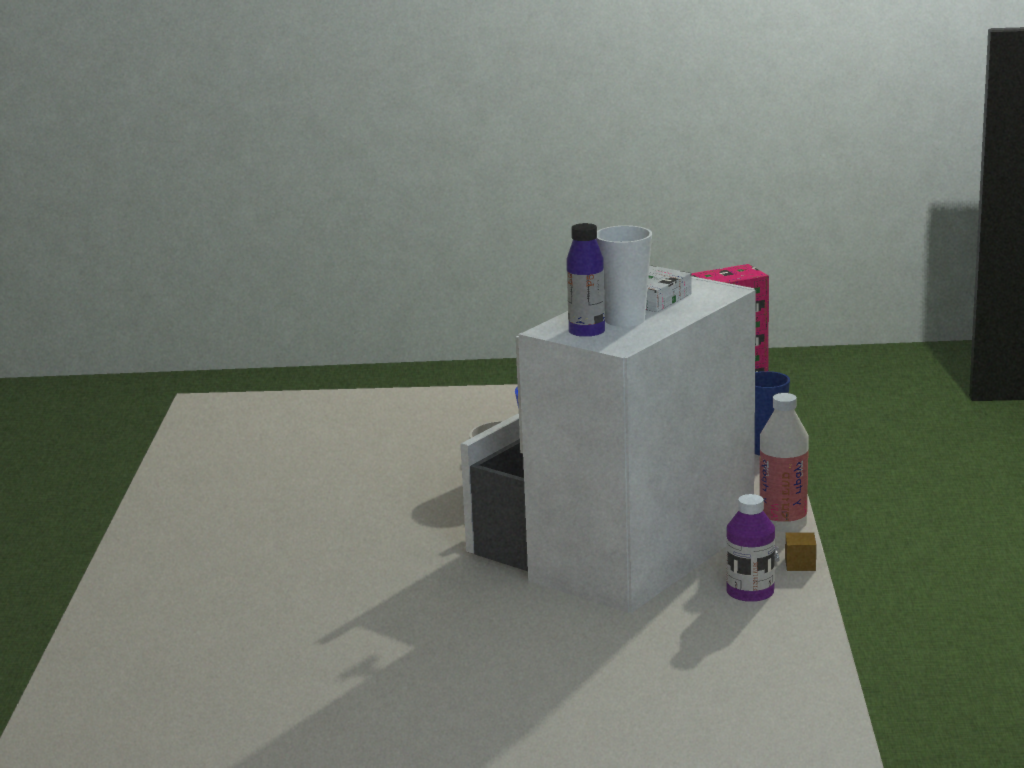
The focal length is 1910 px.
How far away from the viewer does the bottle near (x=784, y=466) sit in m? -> 2.48 metres.
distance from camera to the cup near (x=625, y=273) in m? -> 2.27 metres.
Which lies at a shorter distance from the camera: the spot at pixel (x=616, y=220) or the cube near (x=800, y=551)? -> The cube near (x=800, y=551).
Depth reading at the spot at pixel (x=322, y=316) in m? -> 5.40 metres.
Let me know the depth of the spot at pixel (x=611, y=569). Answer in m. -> 2.32 metres.
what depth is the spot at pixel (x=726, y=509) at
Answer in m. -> 2.46 metres.
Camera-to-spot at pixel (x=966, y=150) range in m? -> 5.23 metres.
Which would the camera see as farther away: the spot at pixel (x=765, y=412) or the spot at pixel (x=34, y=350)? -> The spot at pixel (x=34, y=350).
